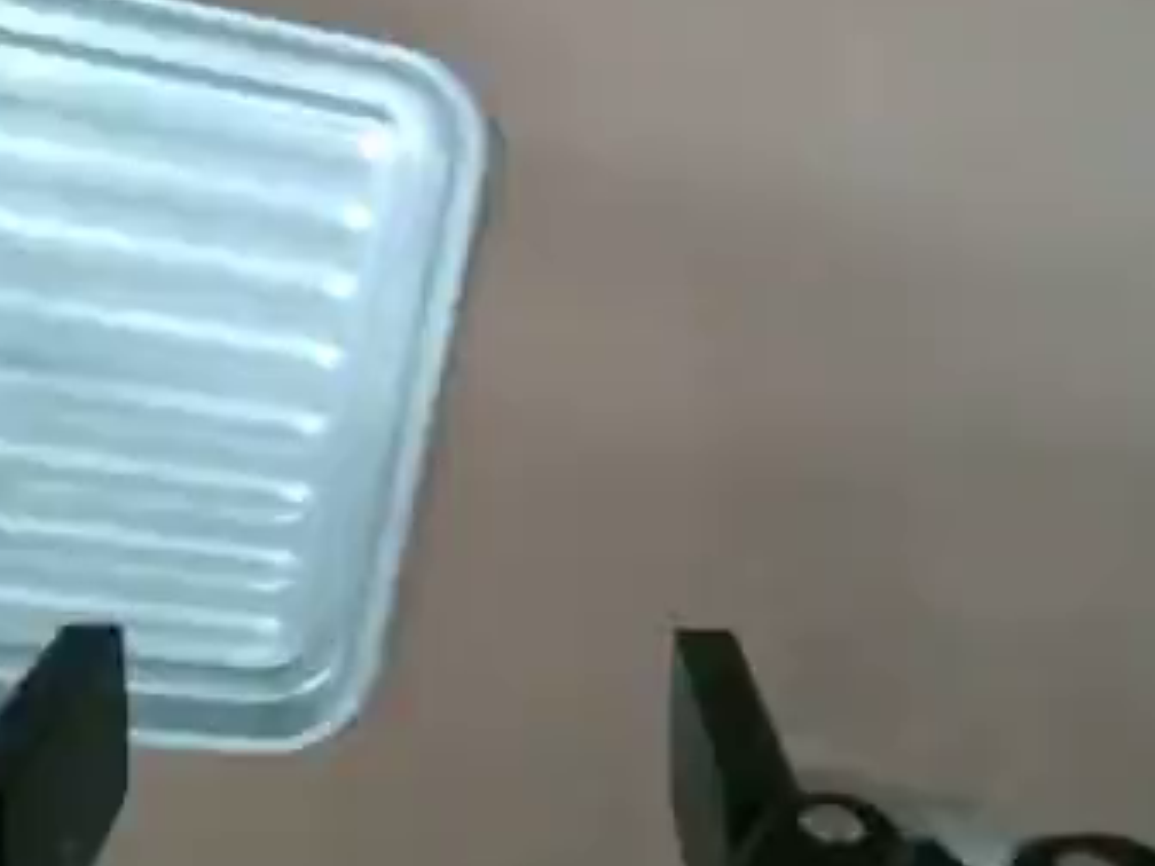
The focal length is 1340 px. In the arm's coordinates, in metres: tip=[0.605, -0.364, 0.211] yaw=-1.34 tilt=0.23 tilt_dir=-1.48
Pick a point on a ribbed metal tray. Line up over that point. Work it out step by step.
Ribbed metal tray: pixel (142, 396)
Spot straight below the gripper: (275, 313)
Error right in the picture ~ -0.036 m
Error up in the picture ~ -0.021 m
Picture right, in the arm's axes = (cos(yaw), sin(yaw)) = (cos(-1.34), sin(-1.34)) = (0.229, -0.973)
Picture up, in the arm's axes = (-sin(yaw), cos(yaw)) = (0.973, 0.229)
Move = error right * picture right + error up * picture up = -0.036 * (0.229, -0.973) + (-0.021) * (0.973, 0.229) = (-0.029, 0.030) m
New position = tip + move = (0.605, -0.364) + (-0.029, 0.030) = (0.576, -0.334) m
Length of the move = sqrt((-0.029)**2 + 0.030**2) = 0.042 m
Lined up before moving (within 0.02 m)? 0.042 >= 0.02, so no
